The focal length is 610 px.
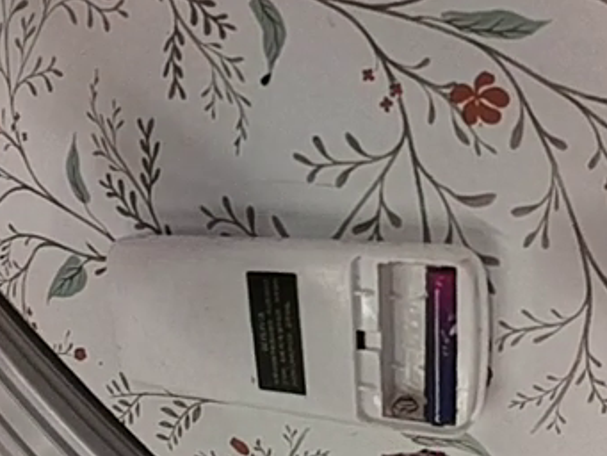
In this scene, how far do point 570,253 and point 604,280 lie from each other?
0.012m

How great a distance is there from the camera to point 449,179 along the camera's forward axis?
0.539 feet

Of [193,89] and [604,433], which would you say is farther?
[193,89]

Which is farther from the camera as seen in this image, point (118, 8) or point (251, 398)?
point (118, 8)

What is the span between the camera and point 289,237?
192 millimetres

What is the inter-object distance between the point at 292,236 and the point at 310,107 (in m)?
0.040

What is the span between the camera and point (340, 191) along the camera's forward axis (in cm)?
18.1

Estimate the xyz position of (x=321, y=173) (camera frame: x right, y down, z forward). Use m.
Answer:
(0.005, -0.016, 0.184)

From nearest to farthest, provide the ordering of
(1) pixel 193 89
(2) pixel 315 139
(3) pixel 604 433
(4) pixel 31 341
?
(3) pixel 604 433, (2) pixel 315 139, (1) pixel 193 89, (4) pixel 31 341

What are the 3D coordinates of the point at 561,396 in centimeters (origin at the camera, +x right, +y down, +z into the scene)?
(7.2, 4.7, 15.5)

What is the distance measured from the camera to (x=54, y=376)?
27.4cm

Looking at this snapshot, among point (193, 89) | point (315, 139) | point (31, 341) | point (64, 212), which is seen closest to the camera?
point (315, 139)

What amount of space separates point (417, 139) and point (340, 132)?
0.024m

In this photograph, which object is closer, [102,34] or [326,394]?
[326,394]

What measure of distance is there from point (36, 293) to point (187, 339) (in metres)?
0.110

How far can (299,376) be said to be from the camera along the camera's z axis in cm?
17.5

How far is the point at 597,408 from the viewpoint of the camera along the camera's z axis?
0.493 feet

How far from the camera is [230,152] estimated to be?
199 millimetres

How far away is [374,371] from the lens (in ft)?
0.545

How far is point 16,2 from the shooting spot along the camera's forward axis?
0.252m

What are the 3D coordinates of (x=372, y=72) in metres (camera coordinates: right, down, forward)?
(0.019, -0.045, 0.172)

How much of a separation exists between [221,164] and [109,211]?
0.058 metres

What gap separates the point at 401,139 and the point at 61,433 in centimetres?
21.5
